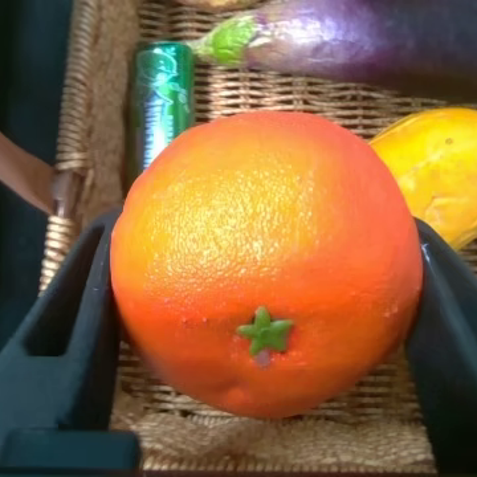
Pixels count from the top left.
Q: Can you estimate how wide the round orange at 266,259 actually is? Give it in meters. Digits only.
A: 0.066
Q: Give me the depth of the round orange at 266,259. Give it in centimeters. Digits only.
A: 8.0
